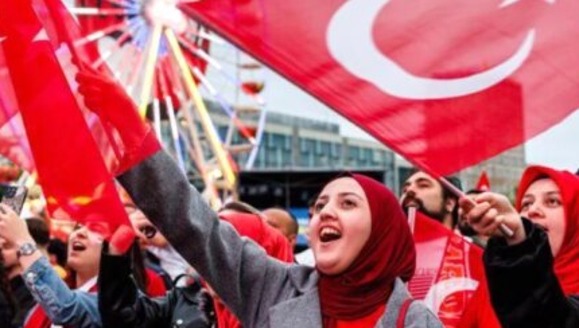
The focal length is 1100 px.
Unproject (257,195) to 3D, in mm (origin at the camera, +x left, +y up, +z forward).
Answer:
(904, -903, 31569)

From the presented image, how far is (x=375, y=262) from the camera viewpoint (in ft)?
10.0

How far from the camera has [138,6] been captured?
747 inches

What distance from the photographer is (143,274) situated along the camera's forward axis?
196 inches

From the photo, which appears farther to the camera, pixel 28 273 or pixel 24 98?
pixel 28 273

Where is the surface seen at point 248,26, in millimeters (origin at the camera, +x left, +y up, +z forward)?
(126, 422, 3350)

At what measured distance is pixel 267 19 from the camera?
3.37 m

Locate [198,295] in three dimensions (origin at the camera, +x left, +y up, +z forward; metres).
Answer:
(0.34, -0.49, 4.14)

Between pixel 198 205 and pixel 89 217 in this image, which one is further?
pixel 89 217

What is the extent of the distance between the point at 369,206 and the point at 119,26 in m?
16.1

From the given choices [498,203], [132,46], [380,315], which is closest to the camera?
[498,203]

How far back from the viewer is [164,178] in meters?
2.81

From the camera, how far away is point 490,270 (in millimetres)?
2523

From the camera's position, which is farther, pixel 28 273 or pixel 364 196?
pixel 28 273

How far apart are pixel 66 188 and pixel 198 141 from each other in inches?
706

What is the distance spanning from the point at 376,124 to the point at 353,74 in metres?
0.23

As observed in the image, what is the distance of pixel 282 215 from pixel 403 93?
2896 mm

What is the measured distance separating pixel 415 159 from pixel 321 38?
1.89 feet

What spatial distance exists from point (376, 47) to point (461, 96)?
0.31 meters

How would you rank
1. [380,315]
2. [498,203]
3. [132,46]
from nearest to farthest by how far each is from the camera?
[498,203] < [380,315] < [132,46]

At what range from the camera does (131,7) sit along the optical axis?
18.9 meters

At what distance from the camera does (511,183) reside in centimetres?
3742

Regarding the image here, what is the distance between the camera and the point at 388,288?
122 inches
